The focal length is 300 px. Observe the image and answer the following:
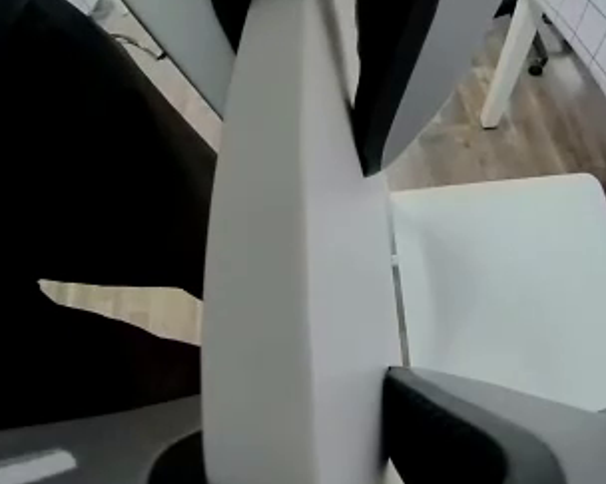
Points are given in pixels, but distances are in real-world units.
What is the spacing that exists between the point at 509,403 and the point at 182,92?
1582mm

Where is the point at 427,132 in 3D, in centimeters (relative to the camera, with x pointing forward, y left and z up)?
(94.5, -42.8, 38.4)

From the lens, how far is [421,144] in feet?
3.079

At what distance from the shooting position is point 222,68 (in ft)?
0.251

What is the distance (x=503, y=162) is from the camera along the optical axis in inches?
33.10

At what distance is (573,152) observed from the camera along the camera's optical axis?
0.776 m

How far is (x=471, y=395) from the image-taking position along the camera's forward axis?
0.074 metres

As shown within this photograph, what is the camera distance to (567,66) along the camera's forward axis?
0.860m

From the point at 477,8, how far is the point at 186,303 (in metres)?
1.090

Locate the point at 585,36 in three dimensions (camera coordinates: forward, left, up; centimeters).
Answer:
(28.4, -43.6, 32.8)

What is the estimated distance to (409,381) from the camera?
0.304ft

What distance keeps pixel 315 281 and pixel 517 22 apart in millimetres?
866

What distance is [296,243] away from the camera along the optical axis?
53 mm

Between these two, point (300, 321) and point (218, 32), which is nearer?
point (300, 321)

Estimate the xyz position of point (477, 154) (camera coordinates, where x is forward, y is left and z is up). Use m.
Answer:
(0.873, -0.581, 0.294)

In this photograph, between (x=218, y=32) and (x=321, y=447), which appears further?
(x=218, y=32)

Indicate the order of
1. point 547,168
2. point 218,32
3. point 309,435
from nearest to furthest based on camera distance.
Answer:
point 309,435 → point 218,32 → point 547,168

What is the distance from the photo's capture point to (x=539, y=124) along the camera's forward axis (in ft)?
2.736

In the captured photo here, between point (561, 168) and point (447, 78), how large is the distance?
3.637 ft

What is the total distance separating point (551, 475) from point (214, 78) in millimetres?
115

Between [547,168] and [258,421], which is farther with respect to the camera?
[547,168]

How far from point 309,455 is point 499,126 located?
1169mm

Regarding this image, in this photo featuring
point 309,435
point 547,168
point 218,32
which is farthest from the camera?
point 547,168
